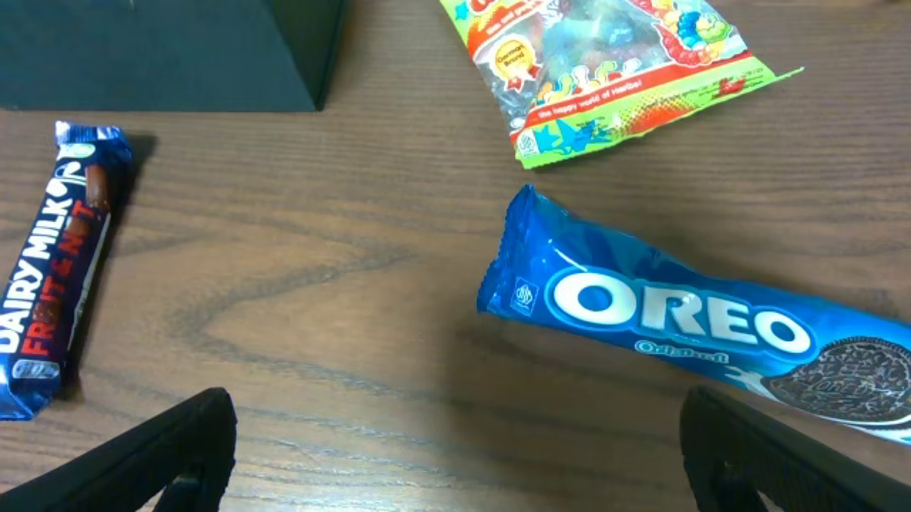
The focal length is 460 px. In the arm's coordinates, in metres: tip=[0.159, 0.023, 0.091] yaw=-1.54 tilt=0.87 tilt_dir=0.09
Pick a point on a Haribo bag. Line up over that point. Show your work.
Haribo bag: at (599, 68)
Going straight down, the gripper lands at: (468, 445)
Offset right in the image ≈ 0.067 m
Offset up in the image ≈ 0.174 m
Image right, in the arm's axes = (cos(yaw), sin(yaw)) = (cos(-1.54), sin(-1.54)) = (0.031, -1.000)
Image up, in the arm's axes = (-sin(yaw), cos(yaw)) = (1.000, 0.031)
Move = offset right × image right + offset up × image up = 0.067 × (0.031, -1.000) + 0.174 × (1.000, 0.031) = (0.176, -0.062) m
Target = tip + move = (0.159, 0.023) + (0.176, -0.062) = (0.335, -0.039) m
Length of the move = √(0.176² + (-0.062)²) = 0.187 m
Lined up before moving (within 0.02 m)? 0.187 ≥ 0.02, so no
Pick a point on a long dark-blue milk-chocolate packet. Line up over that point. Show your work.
Long dark-blue milk-chocolate packet: at (43, 303)
Going straight down, the gripper lands at: (468, 445)
Offset right in the image ≈ -0.186 m
Offset up in the image ≈ 0.056 m
Image right, in the arm's axes = (cos(yaw), sin(yaw)) = (cos(-1.54), sin(-1.54)) = (0.031, -1.000)
Image up, in the arm's axes = (-sin(yaw), cos(yaw)) = (1.000, 0.031)
Move = offset right × image right + offset up × image up = -0.186 × (0.031, -1.000) + 0.056 × (1.000, 0.031) = (0.050, 0.188) m
Target = tip + move = (0.159, 0.023) + (0.050, 0.188) = (0.209, 0.211) m
Length of the move = √(0.050² + 0.188²) = 0.195 m
Lined up before moving (within 0.02 m)? 0.195 ≥ 0.02, so no
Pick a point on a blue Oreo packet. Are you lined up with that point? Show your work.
Blue Oreo packet: at (580, 279)
Going straight down, the gripper lands at: (468, 445)
Offset right in the image ≈ 0.043 m
Offset up in the image ≈ 0.057 m
Image right, in the arm's axes = (cos(yaw), sin(yaw)) = (cos(-1.54), sin(-1.54)) = (0.031, -1.000)
Image up, in the arm's axes = (-sin(yaw), cos(yaw)) = (1.000, 0.031)
Move = offset right × image right + offset up × image up = 0.043 × (0.031, -1.000) + 0.057 × (1.000, 0.031) = (0.058, -0.041) m
Target = tip + move = (0.159, 0.023) + (0.058, -0.041) = (0.217, -0.018) m
Length of the move = √(0.058² + (-0.041)²) = 0.071 m
Lined up (within 0.02 m)? 0.071 ≥ 0.02, so no
